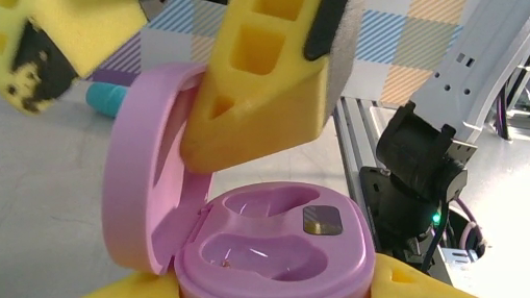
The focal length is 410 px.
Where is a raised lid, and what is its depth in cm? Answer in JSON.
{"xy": [140, 181], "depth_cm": 6.9}
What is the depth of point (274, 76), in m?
0.086
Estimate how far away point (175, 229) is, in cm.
8.5
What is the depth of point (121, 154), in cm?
7.0
